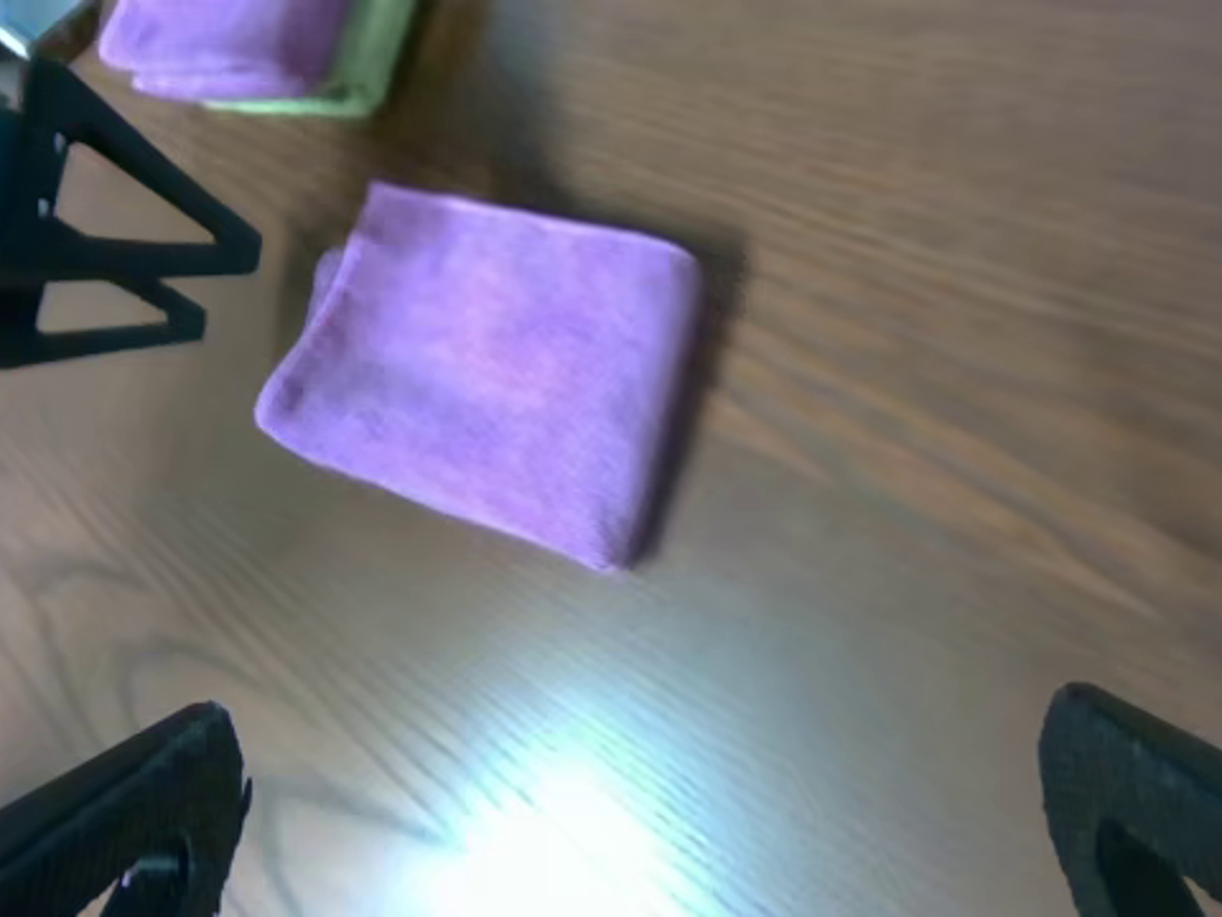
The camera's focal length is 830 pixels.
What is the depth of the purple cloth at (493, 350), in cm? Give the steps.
Actual size ≈ 11.3 cm
Edge pixels: (435, 509), (542, 217)
Apparent size = sqrt((542 - 435)^2 + (509 - 217)^2) = 311 px
Depth = focal length * actual size / apparent size = 830 * 11.3 / 311 = 30.2 cm
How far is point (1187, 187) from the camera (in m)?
0.259
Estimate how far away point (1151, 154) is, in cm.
26.5
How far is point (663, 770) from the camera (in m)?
0.282
